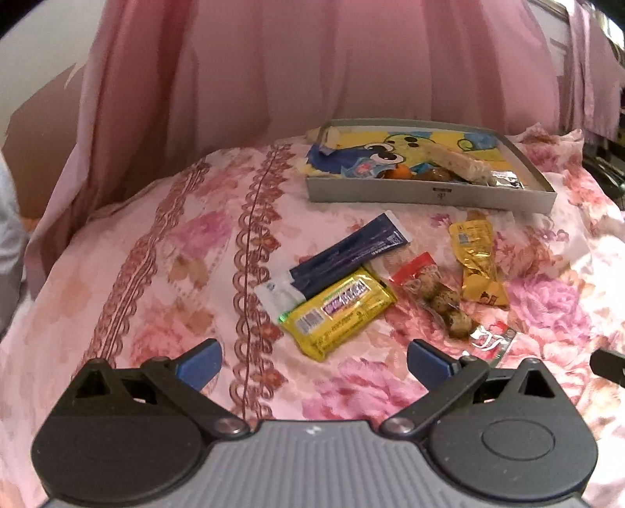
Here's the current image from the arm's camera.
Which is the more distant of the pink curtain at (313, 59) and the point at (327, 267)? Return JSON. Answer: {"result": "pink curtain at (313, 59)"}
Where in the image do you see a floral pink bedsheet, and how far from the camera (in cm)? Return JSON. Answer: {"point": [164, 274], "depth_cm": 31.6}
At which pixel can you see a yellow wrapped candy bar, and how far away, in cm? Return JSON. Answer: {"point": [340, 309], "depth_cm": 26.9}
